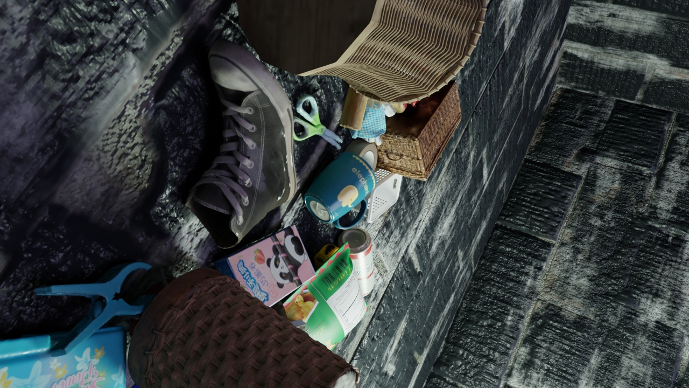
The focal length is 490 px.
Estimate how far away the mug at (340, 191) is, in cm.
81.8
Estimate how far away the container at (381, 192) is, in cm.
100.2
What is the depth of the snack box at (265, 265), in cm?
70.8
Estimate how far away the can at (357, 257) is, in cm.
101.9
